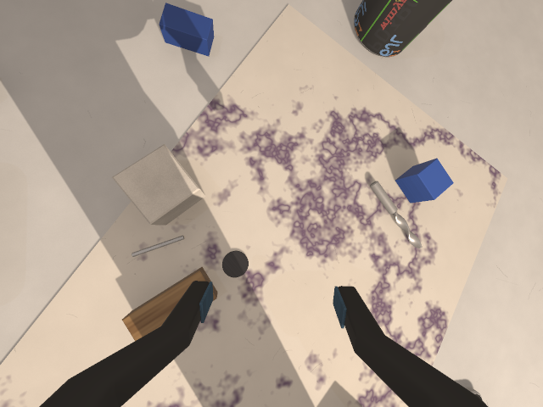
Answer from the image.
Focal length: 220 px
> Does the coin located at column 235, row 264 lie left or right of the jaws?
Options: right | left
left
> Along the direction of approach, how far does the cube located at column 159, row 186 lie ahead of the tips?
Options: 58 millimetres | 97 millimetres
58 millimetres
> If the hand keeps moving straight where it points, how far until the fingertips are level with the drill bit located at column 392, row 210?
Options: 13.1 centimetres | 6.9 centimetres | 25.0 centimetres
13.1 centimetres
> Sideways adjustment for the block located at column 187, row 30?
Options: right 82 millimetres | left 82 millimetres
left 82 millimetres
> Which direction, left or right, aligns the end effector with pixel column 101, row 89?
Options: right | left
left
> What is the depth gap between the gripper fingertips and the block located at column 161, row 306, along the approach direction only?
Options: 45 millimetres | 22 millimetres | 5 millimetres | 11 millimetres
45 millimetres
